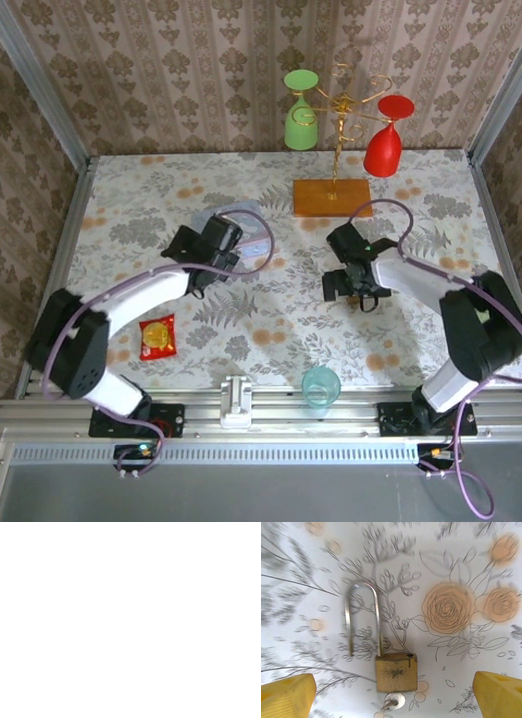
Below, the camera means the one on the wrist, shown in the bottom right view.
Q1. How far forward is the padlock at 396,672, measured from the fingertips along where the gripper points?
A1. Approximately 0.6in.

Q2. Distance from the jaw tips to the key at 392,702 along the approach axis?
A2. 0.5in more.

